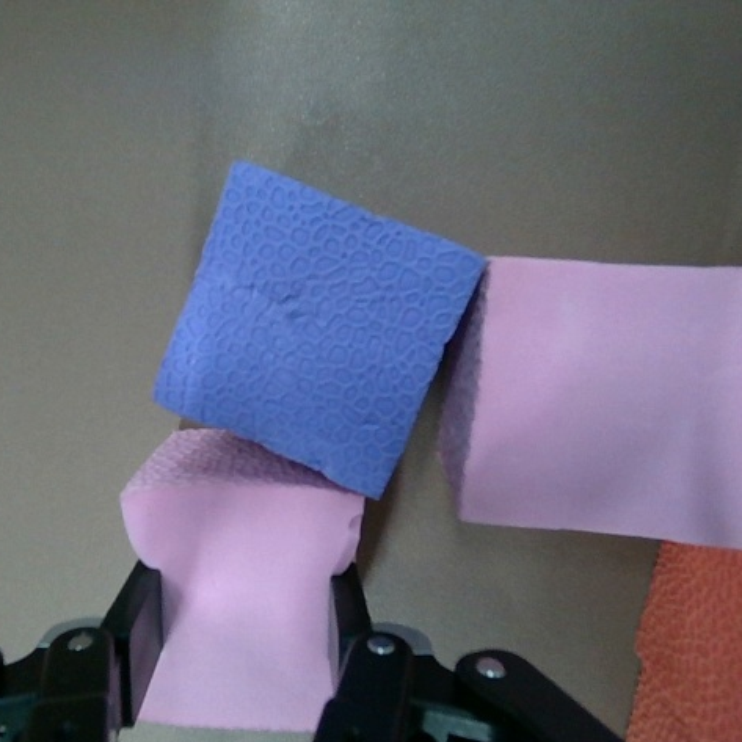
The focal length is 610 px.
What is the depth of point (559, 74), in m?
0.171
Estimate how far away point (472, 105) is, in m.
0.176
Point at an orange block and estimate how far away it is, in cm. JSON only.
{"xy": [711, 643], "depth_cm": 15.5}
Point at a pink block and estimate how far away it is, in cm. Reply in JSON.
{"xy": [243, 604], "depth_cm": 14.4}
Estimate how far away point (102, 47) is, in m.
0.189
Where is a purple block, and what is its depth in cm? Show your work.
Pixel: (319, 345)
Edge pixels: (193, 282), (432, 378)
Apparent span = √((432 - 193)² + (378 - 282)²) = 258 px
Real span ≈ 5.7 cm
Depth = focal length × real span / apparent span = 610 × 5.7 / 258 = 13.5 cm
